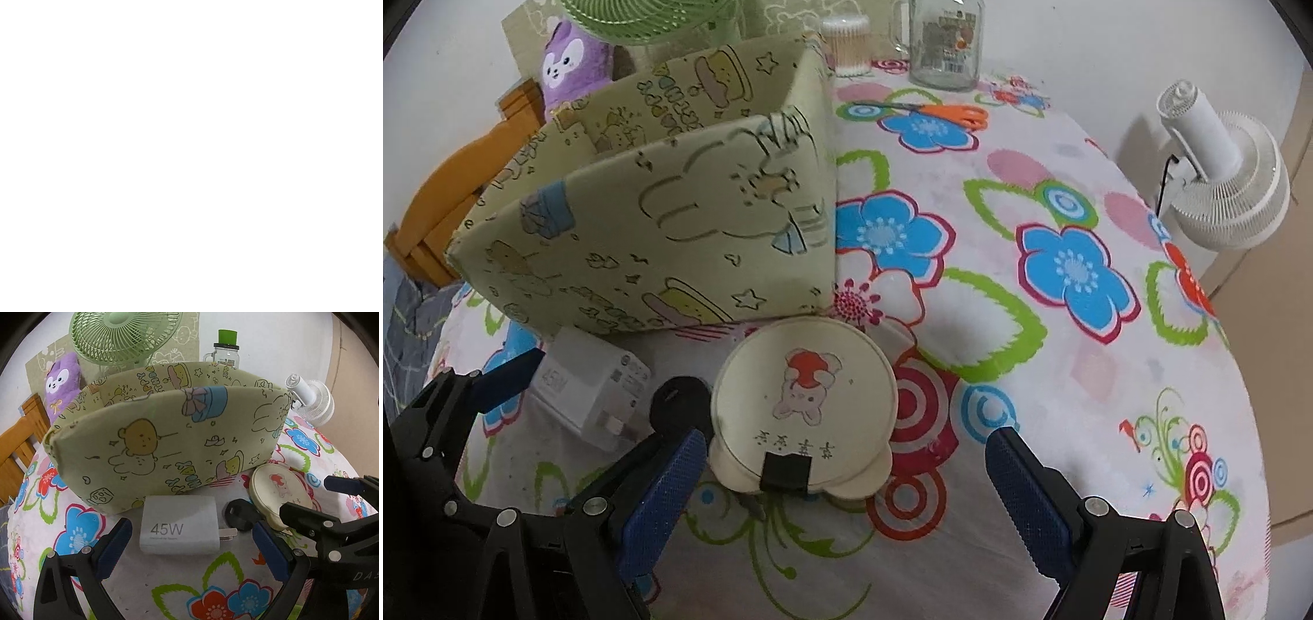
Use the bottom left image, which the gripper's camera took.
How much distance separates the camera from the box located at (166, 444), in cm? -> Its depth is about 8.3 cm.
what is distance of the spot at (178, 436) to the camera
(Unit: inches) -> About 3.3 in from the camera.
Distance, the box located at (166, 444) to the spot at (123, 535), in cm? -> That's roughly 7.1 cm.
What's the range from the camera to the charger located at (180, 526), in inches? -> It's roughly 3.8 in from the lens.
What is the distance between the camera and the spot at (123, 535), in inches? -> 3.6 in, roughly.
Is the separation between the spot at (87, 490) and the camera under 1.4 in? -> no
